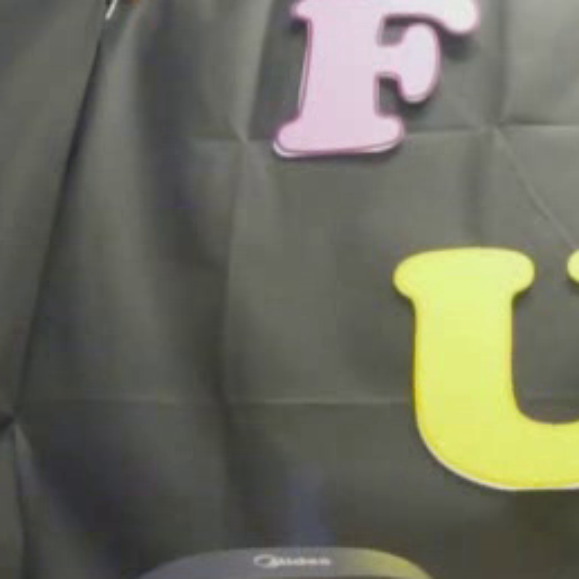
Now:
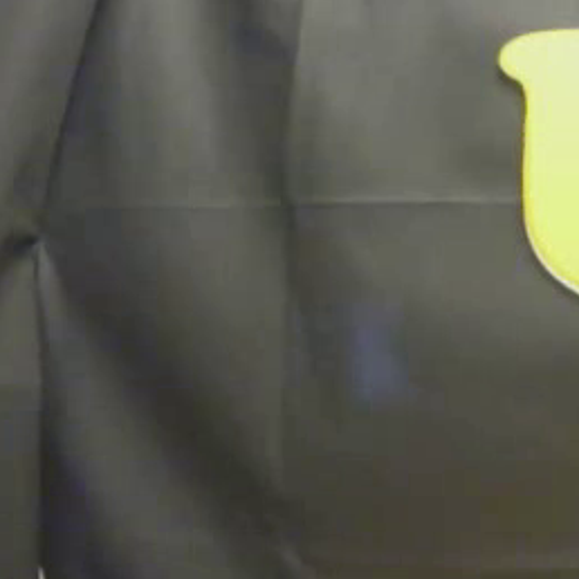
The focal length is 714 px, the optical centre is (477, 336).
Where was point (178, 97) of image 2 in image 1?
[132, 301]
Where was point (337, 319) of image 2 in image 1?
[268, 493]
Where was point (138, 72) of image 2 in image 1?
[97, 275]
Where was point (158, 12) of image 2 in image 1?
[112, 220]
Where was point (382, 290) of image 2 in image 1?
[303, 470]
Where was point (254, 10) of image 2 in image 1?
[193, 224]
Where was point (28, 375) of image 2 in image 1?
[9, 531]
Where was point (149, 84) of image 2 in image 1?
[107, 287]
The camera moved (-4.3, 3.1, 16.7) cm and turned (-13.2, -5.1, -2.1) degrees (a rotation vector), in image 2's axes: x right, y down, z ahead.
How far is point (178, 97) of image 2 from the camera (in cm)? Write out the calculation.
In image 1: (132, 301)
Lens distortion: too large to triangulate
Estimated depth ≈ 70.7 cm
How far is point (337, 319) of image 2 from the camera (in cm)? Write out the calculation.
In image 1: (268, 493)
Lens distortion: too large to triangulate
Estimated depth ≈ 69.0 cm
